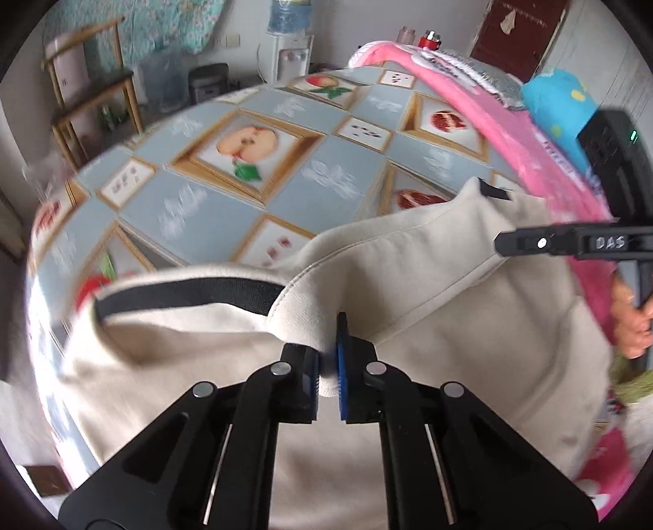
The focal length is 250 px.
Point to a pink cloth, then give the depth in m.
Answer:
(469,94), 0.385 m

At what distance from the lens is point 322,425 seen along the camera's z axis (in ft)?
0.400

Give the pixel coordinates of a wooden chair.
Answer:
(94,98)

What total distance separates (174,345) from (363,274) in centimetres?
12.7

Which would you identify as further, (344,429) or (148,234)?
(148,234)

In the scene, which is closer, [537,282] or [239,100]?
[537,282]

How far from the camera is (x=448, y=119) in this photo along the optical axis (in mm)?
314

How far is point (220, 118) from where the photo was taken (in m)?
0.265

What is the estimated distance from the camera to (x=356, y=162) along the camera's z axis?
0.830 ft

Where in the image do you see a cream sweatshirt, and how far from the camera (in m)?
(429, 310), 0.146 m

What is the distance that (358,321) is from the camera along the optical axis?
0.128 metres

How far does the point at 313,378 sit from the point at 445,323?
0.118 m

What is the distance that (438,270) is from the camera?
0.153 metres

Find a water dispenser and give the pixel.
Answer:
(290, 45)

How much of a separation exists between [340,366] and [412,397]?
0.028 m

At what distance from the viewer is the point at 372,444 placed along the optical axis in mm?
119

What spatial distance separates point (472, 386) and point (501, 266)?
11.0 cm

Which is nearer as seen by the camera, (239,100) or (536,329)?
(536,329)

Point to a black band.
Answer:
[192, 296]

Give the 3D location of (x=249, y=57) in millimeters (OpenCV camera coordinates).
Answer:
(-519, -1323, 1181)

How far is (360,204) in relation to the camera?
0.223m

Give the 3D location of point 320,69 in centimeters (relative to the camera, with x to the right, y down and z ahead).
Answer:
(-5.5, -137.5, 143.5)

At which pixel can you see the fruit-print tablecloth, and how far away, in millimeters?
[253,184], 216 millimeters
